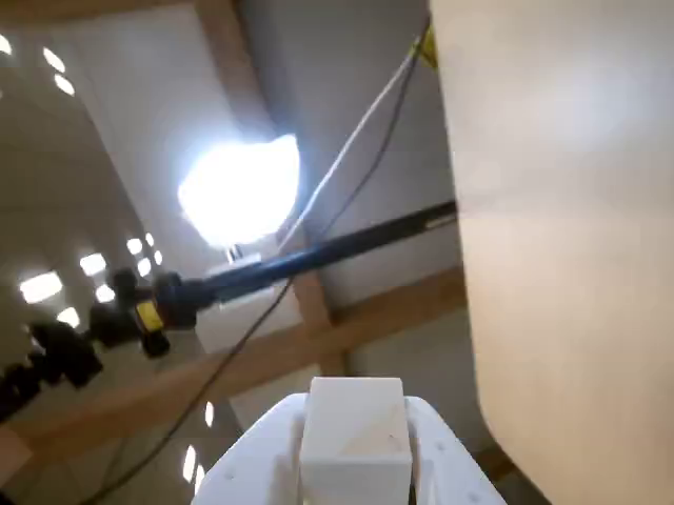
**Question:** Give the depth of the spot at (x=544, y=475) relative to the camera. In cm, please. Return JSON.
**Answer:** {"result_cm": 38.2}

